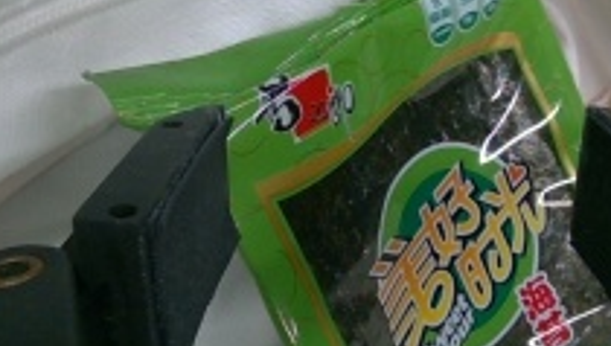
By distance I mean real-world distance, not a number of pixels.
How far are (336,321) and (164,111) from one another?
2.13 inches

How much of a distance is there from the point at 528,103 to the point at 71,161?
0.119 m

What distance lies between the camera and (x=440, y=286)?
142 mm

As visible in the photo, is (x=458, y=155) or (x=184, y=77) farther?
(x=458, y=155)

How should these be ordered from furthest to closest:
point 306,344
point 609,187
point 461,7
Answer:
point 461,7 > point 306,344 > point 609,187

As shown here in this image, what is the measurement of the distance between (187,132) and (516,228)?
96 mm

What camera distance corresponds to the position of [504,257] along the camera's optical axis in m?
0.151

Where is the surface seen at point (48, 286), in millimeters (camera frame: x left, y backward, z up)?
(27, -70, -12)

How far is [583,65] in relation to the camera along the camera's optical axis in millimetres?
207

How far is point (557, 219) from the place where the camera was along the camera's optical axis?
0.159 m

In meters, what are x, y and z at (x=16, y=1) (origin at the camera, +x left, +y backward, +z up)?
(0.052, -0.117, 0.031)

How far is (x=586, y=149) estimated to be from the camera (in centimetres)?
10.0

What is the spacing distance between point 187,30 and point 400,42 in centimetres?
4.9

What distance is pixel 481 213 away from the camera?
0.149m

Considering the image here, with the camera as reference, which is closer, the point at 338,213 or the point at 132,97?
the point at 132,97

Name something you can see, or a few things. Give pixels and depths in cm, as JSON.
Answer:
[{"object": "seaweed packet", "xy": [432, 228], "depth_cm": 14.2}]

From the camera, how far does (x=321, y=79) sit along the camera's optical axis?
0.121 m

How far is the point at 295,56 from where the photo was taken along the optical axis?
0.121m
